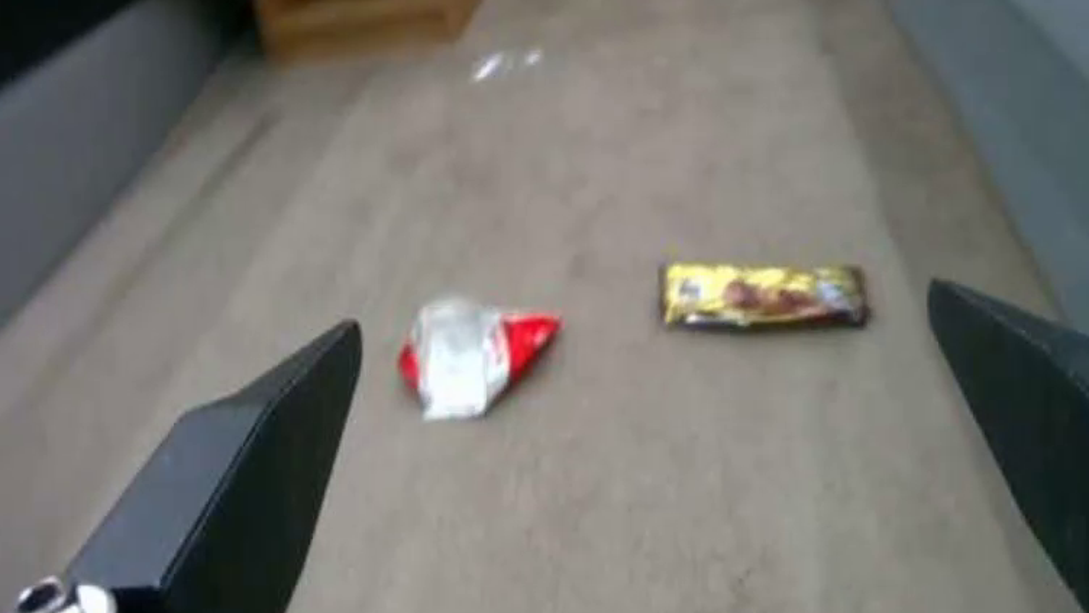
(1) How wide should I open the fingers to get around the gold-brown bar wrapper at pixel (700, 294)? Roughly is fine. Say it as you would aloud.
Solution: Two inches.
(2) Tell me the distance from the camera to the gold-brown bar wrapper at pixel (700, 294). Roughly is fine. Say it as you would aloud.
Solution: Twenty-eight inches.
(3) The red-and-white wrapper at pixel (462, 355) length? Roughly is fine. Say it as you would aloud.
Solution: Five inches.
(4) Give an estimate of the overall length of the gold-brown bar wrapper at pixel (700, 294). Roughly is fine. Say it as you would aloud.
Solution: Eight inches.
